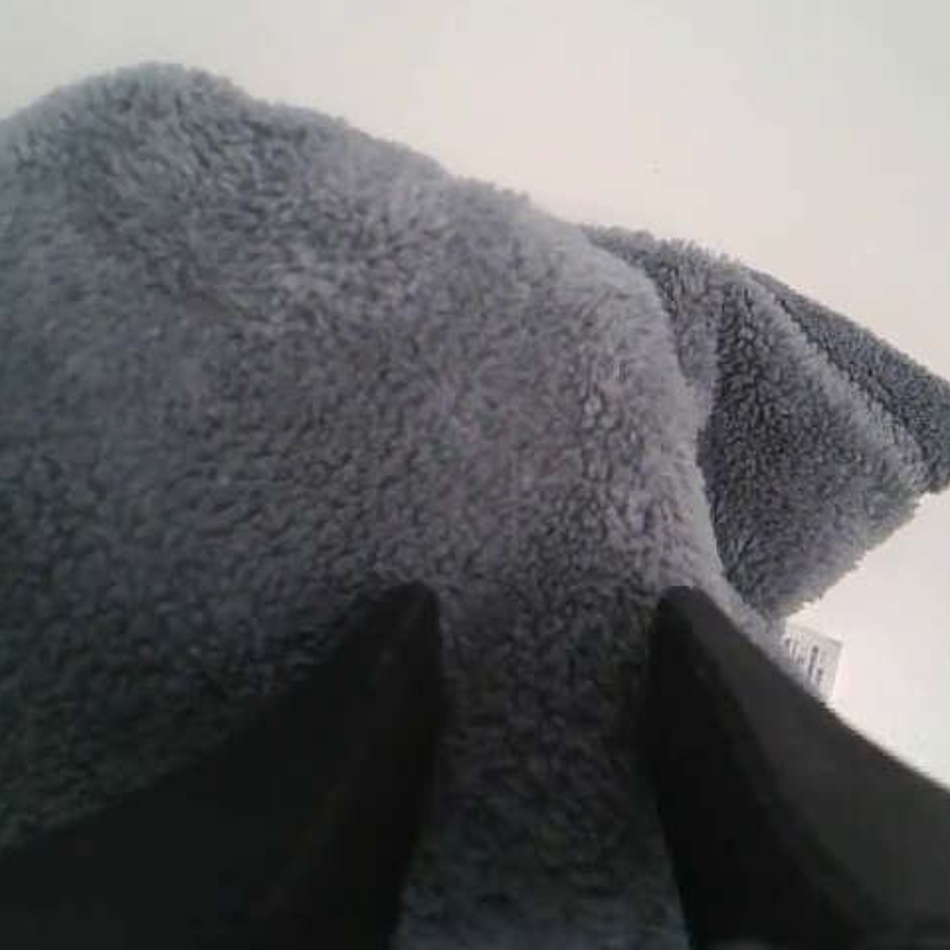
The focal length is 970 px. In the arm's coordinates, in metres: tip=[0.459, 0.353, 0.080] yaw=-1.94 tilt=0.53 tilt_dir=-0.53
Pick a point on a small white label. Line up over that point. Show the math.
Small white label: at (812, 660)
Spot straight below the gripper: (544, 710)
Gap right in the picture ≈ 0.023 m
Gap up in the picture ≈ 0.008 m
Picture right, in the arm's axes = (cos(yaw), sin(yaw)) = (cos(-1.94), sin(-1.94)) = (-0.361, -0.933)
Picture up, in the arm's axes = (-sin(yaw), cos(yaw)) = (0.933, -0.361)
Move = gap right × picture right + gap up × picture up = 0.023 × (-0.361, -0.933) + 0.008 × (0.933, -0.361) = (-0.001, -0.024) m
Target = tip + move = (0.459, 0.353) + (-0.001, -0.024) = (0.458, 0.329) m
Length of the move = √((-0.001)² + (-0.024)²) = 0.024 m
Lined up already (within 0.02 m)? 0.024 ≥ 0.02, so no
